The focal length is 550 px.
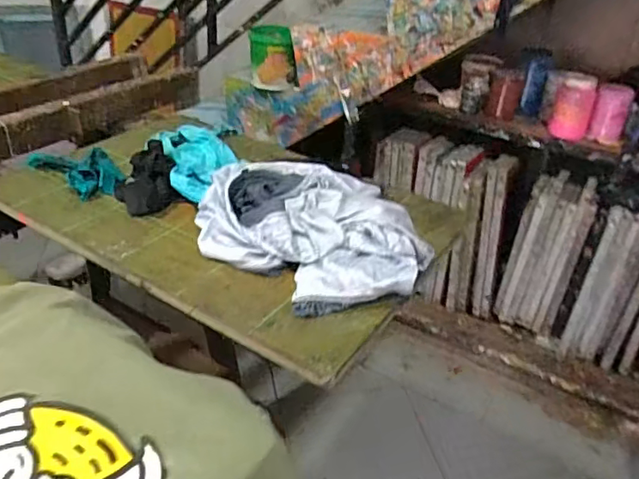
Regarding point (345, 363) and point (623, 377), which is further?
point (623, 377)

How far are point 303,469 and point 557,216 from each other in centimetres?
109.2

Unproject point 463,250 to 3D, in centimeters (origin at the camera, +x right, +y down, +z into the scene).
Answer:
(50.0, 3.7, 193.0)

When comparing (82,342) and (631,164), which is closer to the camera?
(82,342)

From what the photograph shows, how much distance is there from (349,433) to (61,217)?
105.1 cm

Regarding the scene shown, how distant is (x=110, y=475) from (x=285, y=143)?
1621 mm

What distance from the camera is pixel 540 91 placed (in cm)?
178.0

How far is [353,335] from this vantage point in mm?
585

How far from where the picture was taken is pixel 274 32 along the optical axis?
1.839m

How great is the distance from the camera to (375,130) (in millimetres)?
2049

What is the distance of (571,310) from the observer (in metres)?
1.851

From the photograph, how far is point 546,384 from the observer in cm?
184.2

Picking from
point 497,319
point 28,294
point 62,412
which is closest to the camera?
point 62,412

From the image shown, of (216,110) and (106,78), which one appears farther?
(216,110)

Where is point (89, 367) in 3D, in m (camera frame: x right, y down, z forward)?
(-0.210, 0.117, 0.502)

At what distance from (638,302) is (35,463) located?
1.739 m

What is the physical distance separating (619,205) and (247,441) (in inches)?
59.48

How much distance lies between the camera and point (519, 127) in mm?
1791

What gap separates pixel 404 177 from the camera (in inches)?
76.01

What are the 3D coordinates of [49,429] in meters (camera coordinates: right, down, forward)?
(-0.226, 0.159, 0.460)

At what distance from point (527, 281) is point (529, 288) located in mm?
26

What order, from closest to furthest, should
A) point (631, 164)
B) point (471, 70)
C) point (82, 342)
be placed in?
point (82, 342) → point (631, 164) → point (471, 70)

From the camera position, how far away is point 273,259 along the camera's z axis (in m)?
0.660
